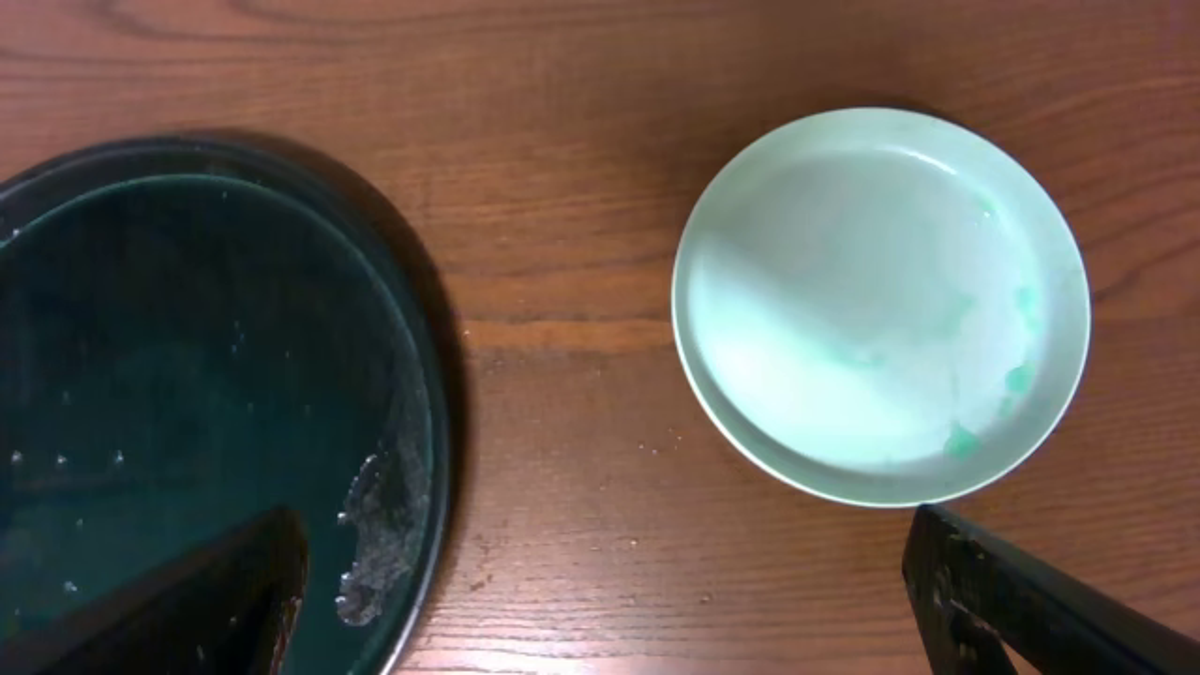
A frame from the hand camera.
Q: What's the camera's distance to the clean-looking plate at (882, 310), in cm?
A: 30 centimetres
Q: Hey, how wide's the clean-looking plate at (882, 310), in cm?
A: 19 centimetres
